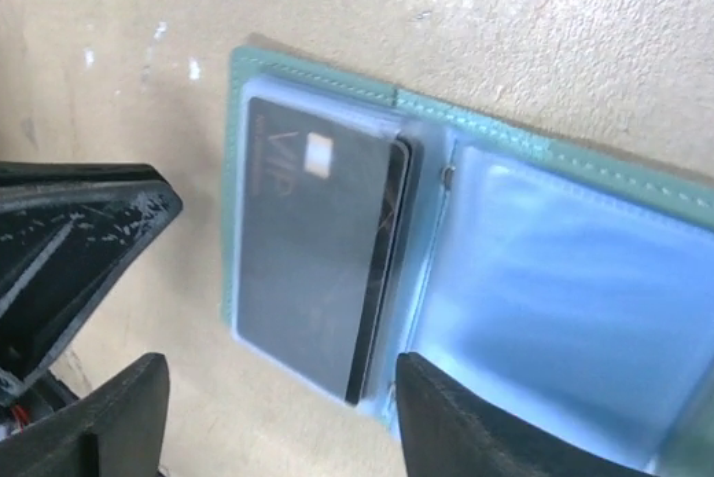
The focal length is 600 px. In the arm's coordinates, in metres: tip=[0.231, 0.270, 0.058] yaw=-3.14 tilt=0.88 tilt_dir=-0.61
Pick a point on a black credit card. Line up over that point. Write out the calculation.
Black credit card: at (321, 190)
Spot straight below the gripper: (367, 318)
Gap right in the picture ~ -0.016 m
Gap up in the picture ~ 0.035 m
Picture right, in the arm's axes = (cos(yaw), sin(yaw)) = (cos(-3.14), sin(-3.14)) = (-1.000, -0.002)
Picture up, in the arm's axes = (-sin(yaw), cos(yaw)) = (0.002, -1.000)
Move = gap right * picture right + gap up * picture up = -0.016 * (-1.000, -0.002) + 0.035 * (0.002, -1.000) = (0.016, -0.035) m
Target = tip + move = (0.231, 0.270) + (0.016, -0.035) = (0.247, 0.235) m
Length of the move = sqrt(0.016**2 + (-0.035)**2) = 0.038 m
Already lined up (within 0.02 m)? 0.038 >= 0.02, so no
